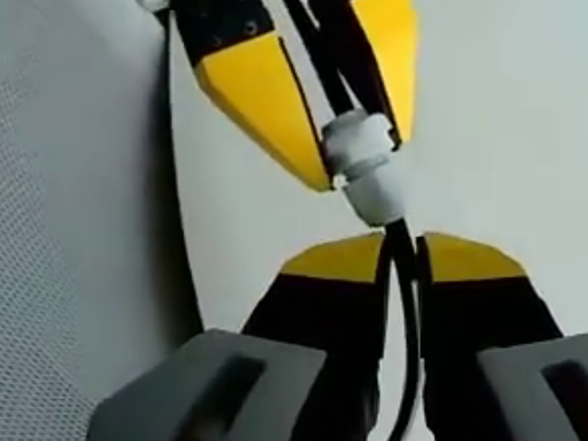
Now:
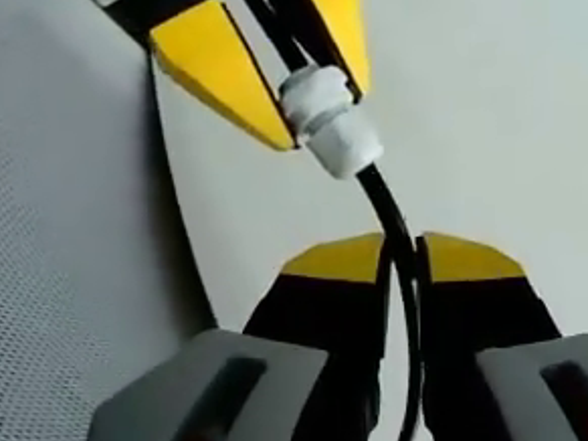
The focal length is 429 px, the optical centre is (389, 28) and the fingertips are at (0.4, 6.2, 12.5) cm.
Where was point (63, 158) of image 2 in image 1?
[67, 131]
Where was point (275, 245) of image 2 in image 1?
[273, 251]
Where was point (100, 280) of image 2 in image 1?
[89, 265]
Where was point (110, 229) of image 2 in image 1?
[105, 212]
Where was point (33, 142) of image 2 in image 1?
[38, 111]
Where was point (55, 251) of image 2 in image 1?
[47, 231]
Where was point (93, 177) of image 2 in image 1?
[95, 154]
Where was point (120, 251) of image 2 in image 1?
[112, 237]
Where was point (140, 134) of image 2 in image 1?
[147, 115]
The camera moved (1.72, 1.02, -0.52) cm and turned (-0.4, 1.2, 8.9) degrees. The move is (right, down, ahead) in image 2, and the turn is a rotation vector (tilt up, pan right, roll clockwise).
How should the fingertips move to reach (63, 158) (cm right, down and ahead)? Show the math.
Same point in image 1: (67, 131)
Lens distortion: too large to triangulate
Estimated depth ≈ 21.0 cm
Right of the camera ≈ -21.1 cm
Down from the camera ≈ 8.5 cm
From the fingertips = (right, down, depth) − fingertips = (-21.1, 8.5, 21.0) − (0.4, 6.2, 12.5) = (-21.5, 2.3, 8.5) cm
Is that point where the fingertips would close? no
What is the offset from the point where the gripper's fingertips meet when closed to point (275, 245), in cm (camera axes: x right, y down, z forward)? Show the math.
Same point in image 1: (273, 251)
Lens distortion: too large to triangulate
Estimated depth ≈ 24.8 cm
Right of the camera ≈ -7.4 cm
Down from the camera ≈ 14.2 cm
From the fingertips = (right, down, depth) − fingertips = (-7.4, 14.2, 24.8) − (0.4, 6.2, 12.5) = (-7.8, 8.0, 12.3) cm
Is that point where the fingertips would close? no
